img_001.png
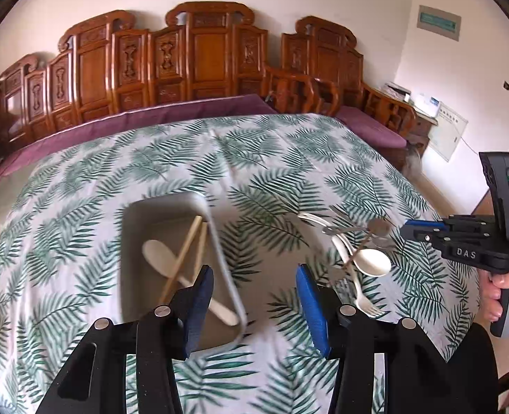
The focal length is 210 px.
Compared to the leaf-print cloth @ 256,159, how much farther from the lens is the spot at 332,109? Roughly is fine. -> 0.36 metres
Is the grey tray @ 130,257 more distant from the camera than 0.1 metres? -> yes
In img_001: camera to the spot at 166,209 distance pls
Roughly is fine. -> 0.29 metres
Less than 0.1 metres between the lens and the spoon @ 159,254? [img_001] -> no
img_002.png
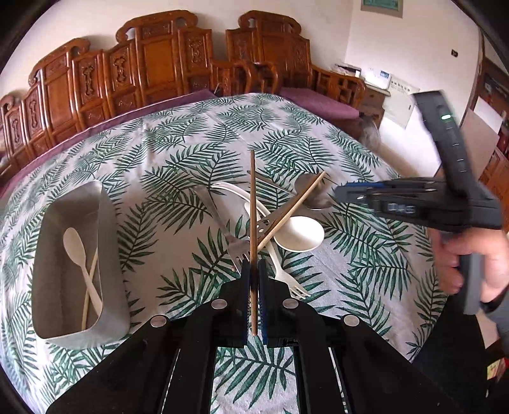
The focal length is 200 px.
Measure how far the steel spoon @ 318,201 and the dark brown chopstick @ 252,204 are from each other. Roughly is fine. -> 0.16 metres
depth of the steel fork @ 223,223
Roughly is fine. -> 0.24 metres
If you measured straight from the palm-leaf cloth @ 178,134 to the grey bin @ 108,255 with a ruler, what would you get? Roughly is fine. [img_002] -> 0.33 metres
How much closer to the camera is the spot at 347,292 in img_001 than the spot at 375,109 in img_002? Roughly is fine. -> 0.98 metres
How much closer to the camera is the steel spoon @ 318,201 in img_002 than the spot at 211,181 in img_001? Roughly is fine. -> 0.12 metres
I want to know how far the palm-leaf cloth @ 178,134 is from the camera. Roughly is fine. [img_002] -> 0.40 metres
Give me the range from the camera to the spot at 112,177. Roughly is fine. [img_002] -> 0.29 metres
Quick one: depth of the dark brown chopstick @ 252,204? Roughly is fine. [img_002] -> 0.16 metres
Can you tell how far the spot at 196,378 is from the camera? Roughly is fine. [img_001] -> 0.17 metres
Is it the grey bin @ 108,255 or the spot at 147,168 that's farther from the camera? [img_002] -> the spot at 147,168
